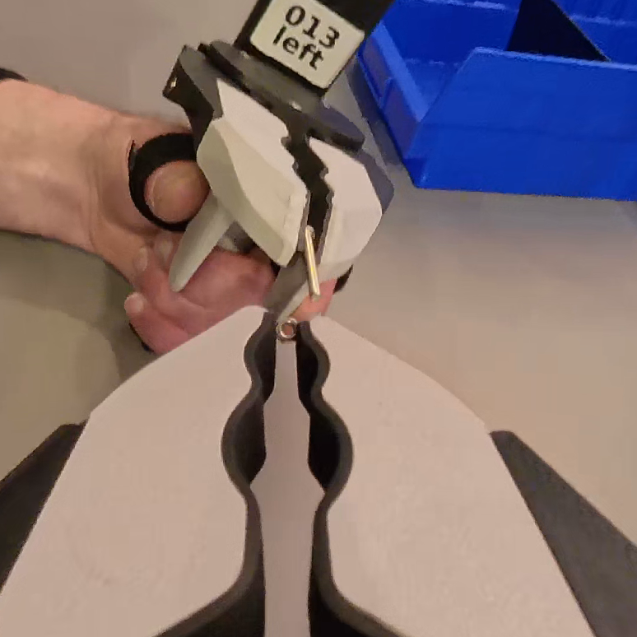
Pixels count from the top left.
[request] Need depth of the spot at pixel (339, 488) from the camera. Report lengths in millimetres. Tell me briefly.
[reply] Depth: 93 mm.
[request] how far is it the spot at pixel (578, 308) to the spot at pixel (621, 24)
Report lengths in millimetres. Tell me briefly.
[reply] About 338 mm, straight-line.
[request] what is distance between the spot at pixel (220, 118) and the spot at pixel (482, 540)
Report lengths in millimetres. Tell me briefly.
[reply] Somewhere around 158 mm.
